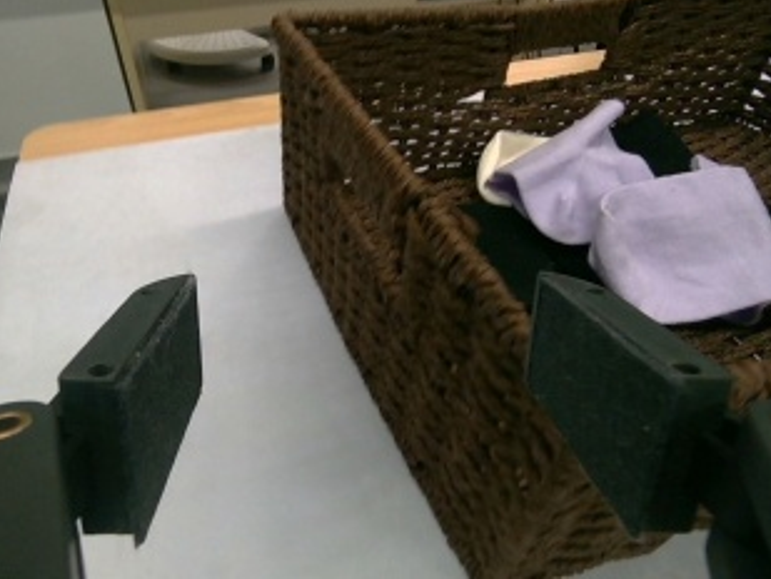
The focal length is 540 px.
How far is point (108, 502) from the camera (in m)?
0.070
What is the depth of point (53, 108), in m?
1.391
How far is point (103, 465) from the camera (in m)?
0.069
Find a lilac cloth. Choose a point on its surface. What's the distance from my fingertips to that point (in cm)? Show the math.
Where the fingertips would meet: pixel (359, 310), depth ≈ 11.2 cm
Lilac cloth: pixel (684, 253), depth ≈ 29.1 cm
Forward = object depth − fingertip depth = 29.1 − 11.2 = 17.9 cm
Right of the fingertips ≈ 19.4 cm
Down from the fingertips ≈ -2.0 cm
Distance = √(forward² + right² + down²) = √(17.9² + 19.4² + (-2.0)²) = 26.5 cm
